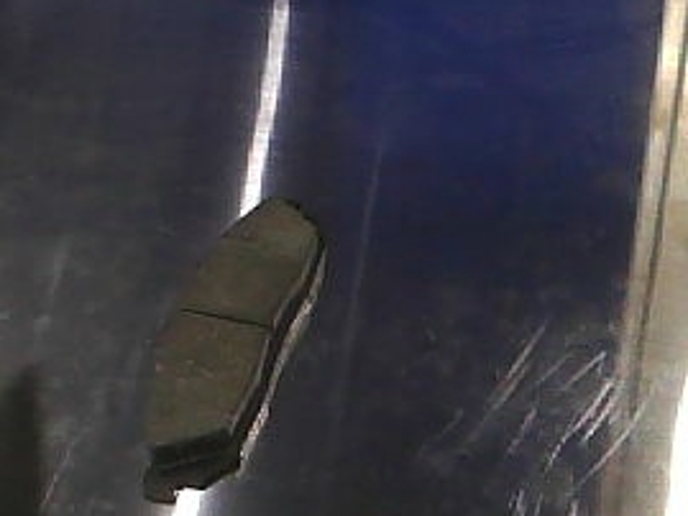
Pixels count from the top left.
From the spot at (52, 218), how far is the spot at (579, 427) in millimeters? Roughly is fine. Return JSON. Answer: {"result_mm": 195}
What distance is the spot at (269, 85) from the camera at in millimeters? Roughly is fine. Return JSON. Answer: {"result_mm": 495}
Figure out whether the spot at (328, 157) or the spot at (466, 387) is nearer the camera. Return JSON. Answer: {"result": "spot at (466, 387)"}
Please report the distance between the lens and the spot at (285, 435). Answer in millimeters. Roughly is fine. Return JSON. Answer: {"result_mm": 383}
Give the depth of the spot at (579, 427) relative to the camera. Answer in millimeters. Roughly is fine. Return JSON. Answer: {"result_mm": 379}
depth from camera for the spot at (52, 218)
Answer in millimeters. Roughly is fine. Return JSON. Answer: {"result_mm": 449}
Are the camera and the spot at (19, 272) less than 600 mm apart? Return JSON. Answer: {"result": true}
